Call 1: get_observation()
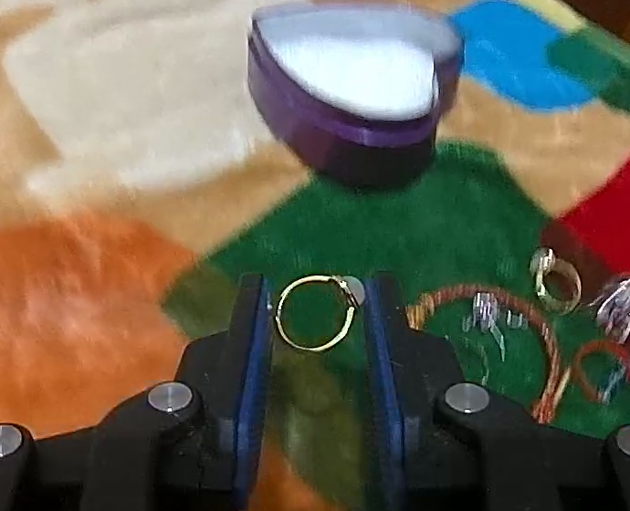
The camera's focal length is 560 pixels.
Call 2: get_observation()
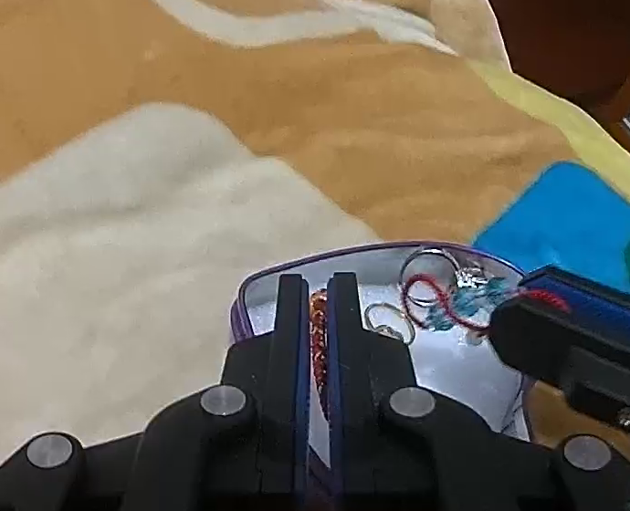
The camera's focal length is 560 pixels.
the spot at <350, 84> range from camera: 256 mm
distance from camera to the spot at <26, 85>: 193 mm
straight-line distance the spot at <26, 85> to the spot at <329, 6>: 182 mm
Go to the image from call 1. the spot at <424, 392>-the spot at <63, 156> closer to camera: The spot at <424, 392>
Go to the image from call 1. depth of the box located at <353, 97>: 214 mm
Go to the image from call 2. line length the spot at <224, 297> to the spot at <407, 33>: 212 mm
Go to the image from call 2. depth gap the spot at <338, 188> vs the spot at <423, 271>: 39 mm
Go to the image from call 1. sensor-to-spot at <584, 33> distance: 330 mm
